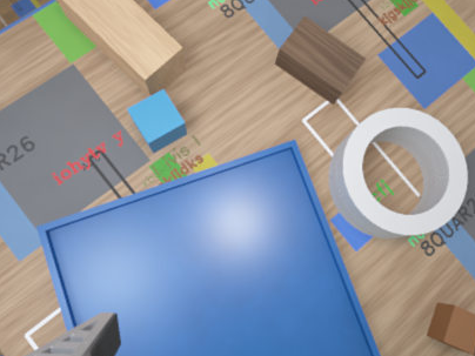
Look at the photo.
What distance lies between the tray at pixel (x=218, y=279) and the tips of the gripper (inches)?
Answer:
Roughly 10.5 inches.
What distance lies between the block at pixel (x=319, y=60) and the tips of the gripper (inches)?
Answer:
Roughly 12.5 inches.
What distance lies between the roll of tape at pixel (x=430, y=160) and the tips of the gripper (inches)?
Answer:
Roughly 12.5 inches.
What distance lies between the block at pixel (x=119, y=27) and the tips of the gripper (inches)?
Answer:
Roughly 12.7 inches.
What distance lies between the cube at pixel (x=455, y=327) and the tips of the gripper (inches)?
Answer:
Roughly 11.7 inches.
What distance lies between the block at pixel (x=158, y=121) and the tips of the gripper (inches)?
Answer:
Roughly 11.0 inches.
